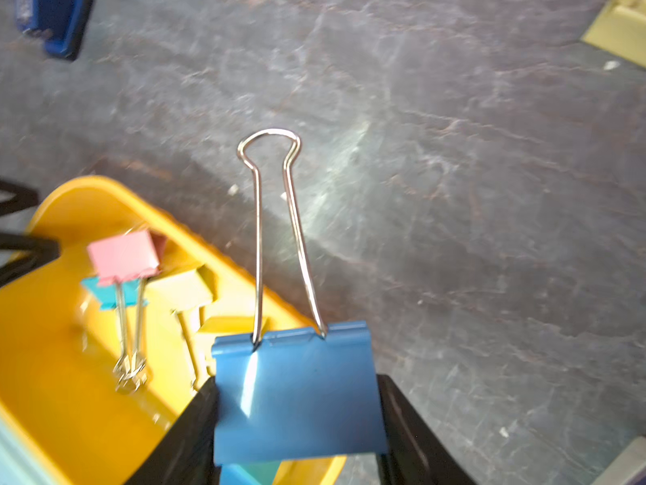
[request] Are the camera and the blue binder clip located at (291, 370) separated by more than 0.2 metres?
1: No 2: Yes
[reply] 1
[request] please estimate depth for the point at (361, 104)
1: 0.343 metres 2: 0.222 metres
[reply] 2
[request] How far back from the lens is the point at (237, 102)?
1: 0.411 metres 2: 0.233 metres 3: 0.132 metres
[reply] 2
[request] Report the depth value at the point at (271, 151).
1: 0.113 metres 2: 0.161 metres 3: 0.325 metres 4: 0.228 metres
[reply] 4
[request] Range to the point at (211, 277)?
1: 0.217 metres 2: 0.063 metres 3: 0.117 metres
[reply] 1
